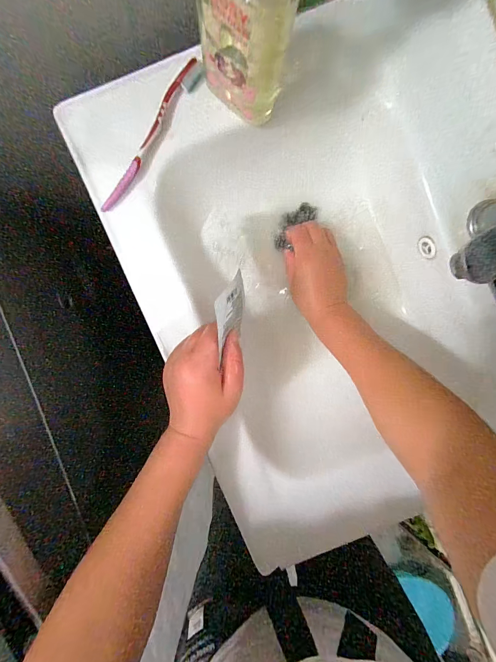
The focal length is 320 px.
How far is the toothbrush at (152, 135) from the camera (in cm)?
34.6
